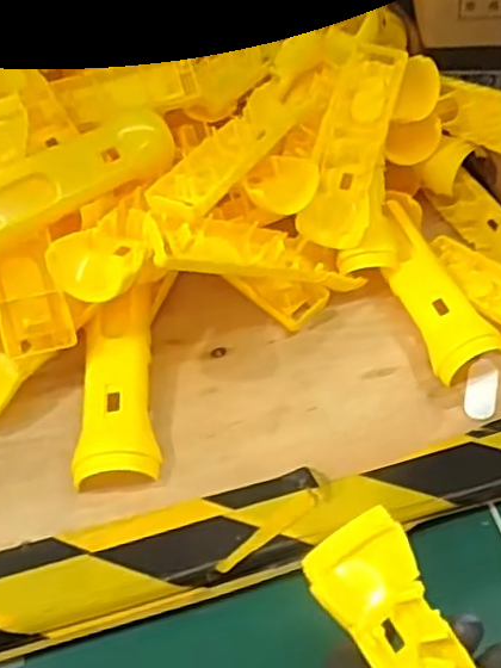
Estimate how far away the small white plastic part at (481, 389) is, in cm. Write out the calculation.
Edges: (485, 358), (477, 420)
Physical size: about 4.2 cm
Size in the image = sqrt((485 - 477)^2 + (420 - 358)^2) = 63 px
Focal length: about 720 px
Depth = focal length * physical size / size in the image = 720 * 4.2 / 63 = 48.0 cm
